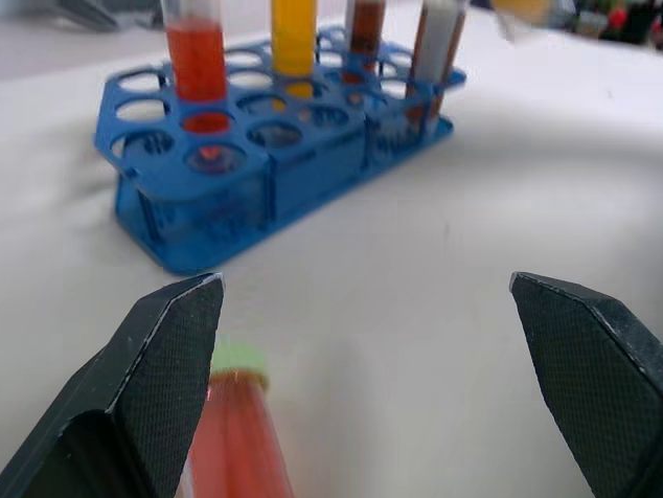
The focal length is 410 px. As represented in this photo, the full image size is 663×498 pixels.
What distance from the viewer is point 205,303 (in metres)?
0.089

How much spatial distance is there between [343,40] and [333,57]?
0.061 ft

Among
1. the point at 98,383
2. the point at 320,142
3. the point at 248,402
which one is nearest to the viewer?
the point at 98,383

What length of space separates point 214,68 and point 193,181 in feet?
0.270

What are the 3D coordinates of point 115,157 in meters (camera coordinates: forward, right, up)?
(0.182, -0.095, 0.041)

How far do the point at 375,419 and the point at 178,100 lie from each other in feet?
0.617

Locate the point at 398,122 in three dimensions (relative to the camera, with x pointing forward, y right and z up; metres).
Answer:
(0.281, 0.046, 0.086)

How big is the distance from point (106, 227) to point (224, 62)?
0.108m

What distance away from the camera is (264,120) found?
21.4 centimetres

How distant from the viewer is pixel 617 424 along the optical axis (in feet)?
0.211

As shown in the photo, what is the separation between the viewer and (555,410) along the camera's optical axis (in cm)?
8.3

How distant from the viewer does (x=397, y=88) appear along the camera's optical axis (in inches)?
11.77

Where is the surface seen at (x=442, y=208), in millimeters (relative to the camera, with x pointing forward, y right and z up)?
(249, 67, 24)

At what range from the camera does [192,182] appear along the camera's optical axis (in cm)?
17.3

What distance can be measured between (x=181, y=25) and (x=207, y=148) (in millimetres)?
64

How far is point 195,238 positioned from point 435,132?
203 millimetres

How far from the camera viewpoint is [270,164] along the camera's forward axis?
0.192 meters

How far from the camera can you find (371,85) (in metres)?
0.265

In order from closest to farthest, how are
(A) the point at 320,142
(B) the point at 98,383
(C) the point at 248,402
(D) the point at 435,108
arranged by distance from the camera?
(B) the point at 98,383
(C) the point at 248,402
(A) the point at 320,142
(D) the point at 435,108

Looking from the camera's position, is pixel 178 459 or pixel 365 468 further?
pixel 365 468

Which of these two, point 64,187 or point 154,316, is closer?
point 154,316

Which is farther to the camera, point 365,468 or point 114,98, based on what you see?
point 114,98

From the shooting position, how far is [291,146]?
19.9cm
